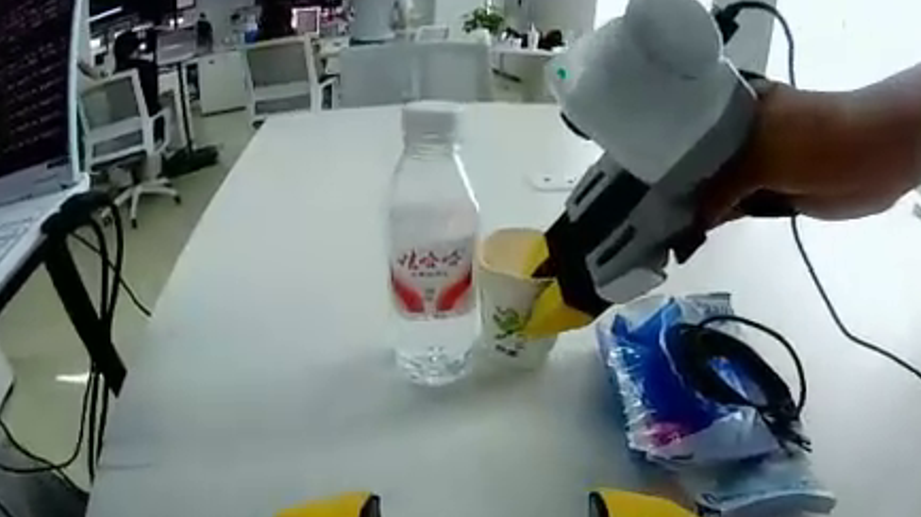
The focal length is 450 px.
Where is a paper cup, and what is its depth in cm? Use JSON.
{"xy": [507, 292], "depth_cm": 27.2}
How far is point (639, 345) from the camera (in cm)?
30.6
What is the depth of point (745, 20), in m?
2.27
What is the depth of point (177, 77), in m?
2.53
